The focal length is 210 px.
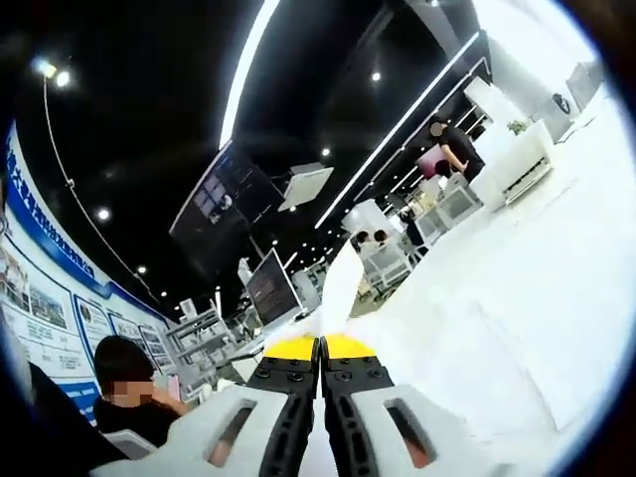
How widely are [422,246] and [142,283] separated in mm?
4967

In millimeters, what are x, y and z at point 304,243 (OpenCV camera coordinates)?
(-377, 67, 5615)

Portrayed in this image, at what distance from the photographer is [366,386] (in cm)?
6.4

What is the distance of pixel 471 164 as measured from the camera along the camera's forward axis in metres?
1.55

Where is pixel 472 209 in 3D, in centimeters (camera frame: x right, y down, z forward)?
(176.2, -37.0, 190.9)

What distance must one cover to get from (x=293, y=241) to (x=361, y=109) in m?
3.72

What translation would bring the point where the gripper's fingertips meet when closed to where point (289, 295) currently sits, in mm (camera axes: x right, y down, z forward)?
(-111, 131, 571)

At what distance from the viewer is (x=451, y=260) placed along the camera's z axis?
0.56 m

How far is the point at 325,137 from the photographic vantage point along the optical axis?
3.14 metres

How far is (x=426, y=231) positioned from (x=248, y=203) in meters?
2.41

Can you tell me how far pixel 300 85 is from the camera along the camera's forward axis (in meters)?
2.04

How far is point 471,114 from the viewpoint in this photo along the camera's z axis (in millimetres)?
3939

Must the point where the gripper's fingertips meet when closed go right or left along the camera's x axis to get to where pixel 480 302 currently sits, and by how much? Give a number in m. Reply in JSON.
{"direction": "right", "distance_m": 0.246}

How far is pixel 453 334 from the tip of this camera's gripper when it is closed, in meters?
0.23

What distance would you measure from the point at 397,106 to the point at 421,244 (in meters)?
2.69

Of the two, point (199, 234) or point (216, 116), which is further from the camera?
point (216, 116)

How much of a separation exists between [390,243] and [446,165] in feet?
4.61

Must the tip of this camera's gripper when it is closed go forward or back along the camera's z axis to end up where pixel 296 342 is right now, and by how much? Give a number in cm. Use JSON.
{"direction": "back", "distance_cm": 2.7}

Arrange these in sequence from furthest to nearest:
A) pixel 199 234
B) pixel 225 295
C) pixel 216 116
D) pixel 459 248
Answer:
pixel 225 295
pixel 216 116
pixel 199 234
pixel 459 248

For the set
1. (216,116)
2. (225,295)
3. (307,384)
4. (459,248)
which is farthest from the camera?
(225,295)

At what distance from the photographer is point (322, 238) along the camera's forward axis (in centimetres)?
556.6

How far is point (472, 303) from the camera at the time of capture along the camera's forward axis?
0.877 feet

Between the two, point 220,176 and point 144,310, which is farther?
point 144,310

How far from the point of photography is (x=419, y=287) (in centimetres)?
56.9

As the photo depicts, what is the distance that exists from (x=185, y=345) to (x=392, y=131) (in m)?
7.15

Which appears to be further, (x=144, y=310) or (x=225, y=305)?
(x=225, y=305)

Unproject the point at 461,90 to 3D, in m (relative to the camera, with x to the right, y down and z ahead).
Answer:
(3.728, -3.930, 3.402)
